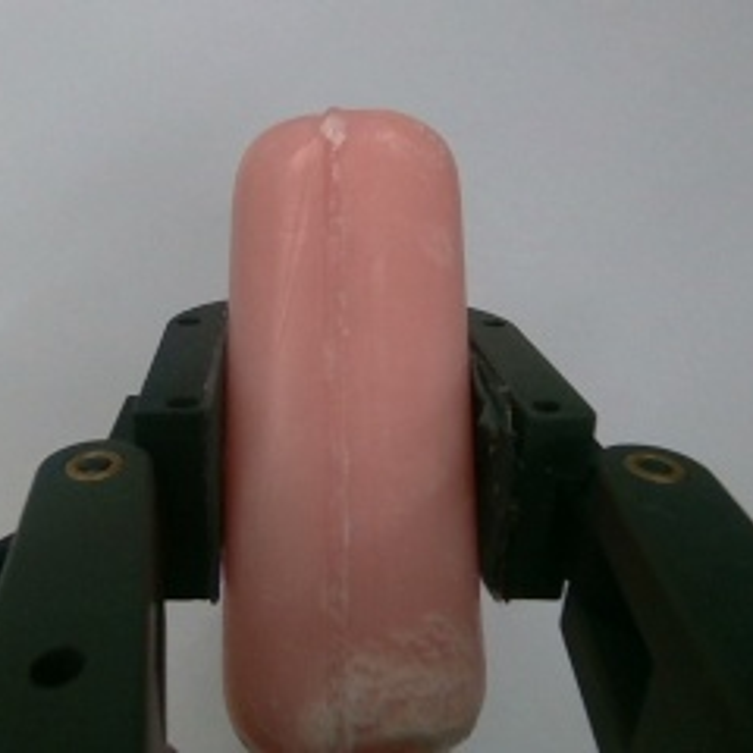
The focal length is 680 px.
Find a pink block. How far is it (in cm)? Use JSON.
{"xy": [349, 588], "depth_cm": 7.3}
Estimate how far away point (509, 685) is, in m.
0.174
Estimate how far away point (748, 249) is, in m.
0.214
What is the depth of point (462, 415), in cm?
8.4
